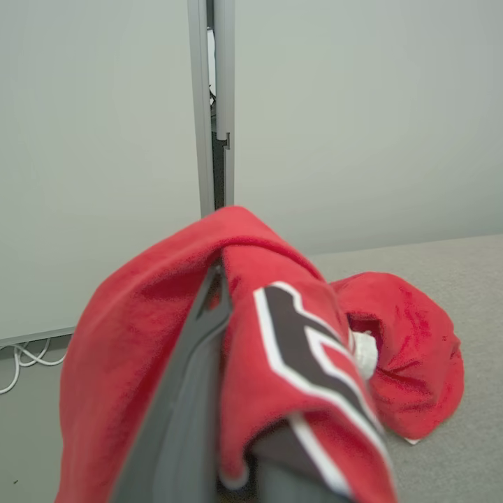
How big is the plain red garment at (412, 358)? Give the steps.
Real span ~ 12.8 cm
Edges: (381, 273), (437, 426)
Apparent span = sqrt((437 - 381)**2 + (426 - 273)**2) = 163 px
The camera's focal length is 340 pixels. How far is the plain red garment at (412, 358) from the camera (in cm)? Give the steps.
Depth = focal length * real span / apparent span = 340 * 12.8 / 163 = 26.7 cm
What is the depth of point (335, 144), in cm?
73.1
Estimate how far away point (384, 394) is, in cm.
25.9
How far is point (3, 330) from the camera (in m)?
0.749
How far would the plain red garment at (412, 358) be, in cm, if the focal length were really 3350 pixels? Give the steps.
Depth = focal length * real span / apparent span = 3350 * 12.8 / 163 = 263.1 cm
